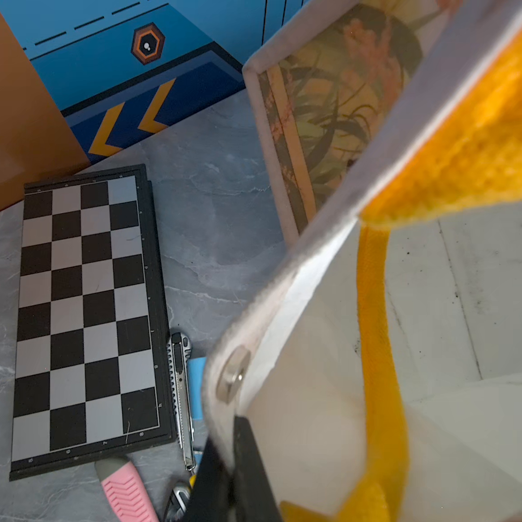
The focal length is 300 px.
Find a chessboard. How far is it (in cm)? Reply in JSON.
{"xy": [93, 398], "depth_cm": 30.6}
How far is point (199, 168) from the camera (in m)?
0.452
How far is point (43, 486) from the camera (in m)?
0.309
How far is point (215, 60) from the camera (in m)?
0.468
